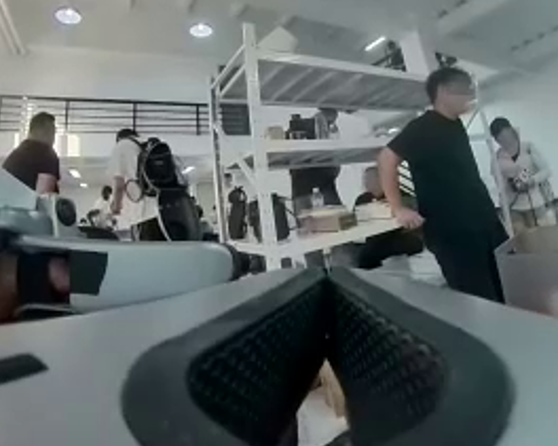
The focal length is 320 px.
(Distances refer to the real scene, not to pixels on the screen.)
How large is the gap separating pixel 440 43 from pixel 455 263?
2.95 m

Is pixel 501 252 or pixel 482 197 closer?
pixel 501 252

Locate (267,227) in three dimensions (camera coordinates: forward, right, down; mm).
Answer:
(1328, -47, 18)

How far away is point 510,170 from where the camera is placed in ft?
7.22

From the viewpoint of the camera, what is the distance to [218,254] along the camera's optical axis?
16.8 cm

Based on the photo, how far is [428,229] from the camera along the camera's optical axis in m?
1.62

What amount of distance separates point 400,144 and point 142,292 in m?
1.62

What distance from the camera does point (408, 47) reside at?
2695mm

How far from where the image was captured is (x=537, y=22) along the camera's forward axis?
9.191 feet

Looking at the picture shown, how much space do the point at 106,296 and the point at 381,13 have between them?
10.353ft

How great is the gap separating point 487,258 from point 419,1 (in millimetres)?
2651

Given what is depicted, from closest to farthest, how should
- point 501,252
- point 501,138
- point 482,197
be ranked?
1. point 501,252
2. point 482,197
3. point 501,138

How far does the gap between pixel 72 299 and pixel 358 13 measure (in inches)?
115.10

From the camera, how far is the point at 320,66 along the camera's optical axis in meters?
1.51

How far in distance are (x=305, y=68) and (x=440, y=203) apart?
1018 mm

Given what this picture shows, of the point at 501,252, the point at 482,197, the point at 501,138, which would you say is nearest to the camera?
the point at 501,252

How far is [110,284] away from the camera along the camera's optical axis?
0.503ft

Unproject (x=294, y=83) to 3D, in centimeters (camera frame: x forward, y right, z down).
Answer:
(177.1, 8.0, -82.0)

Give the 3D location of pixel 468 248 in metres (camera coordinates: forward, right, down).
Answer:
(1.474, 0.926, 0.175)

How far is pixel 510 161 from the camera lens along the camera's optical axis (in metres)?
2.20

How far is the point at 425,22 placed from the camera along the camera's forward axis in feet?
8.72
